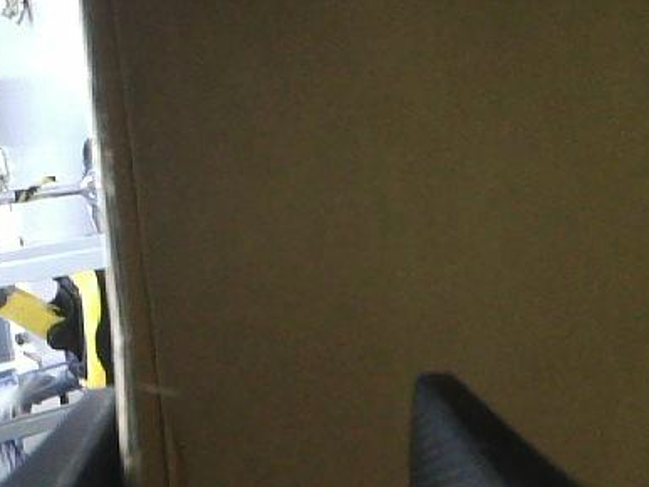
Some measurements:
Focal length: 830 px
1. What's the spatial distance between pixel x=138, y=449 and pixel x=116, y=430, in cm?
Approx. 0.8 centimetres
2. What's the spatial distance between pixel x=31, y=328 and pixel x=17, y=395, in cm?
Approx. 30.7 centimetres
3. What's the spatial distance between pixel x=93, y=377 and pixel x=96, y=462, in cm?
Approx. 347.1 centimetres
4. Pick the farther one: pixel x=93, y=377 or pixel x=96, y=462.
Pixel x=93, y=377
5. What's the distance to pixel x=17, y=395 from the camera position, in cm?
Approx. 346.0 centimetres
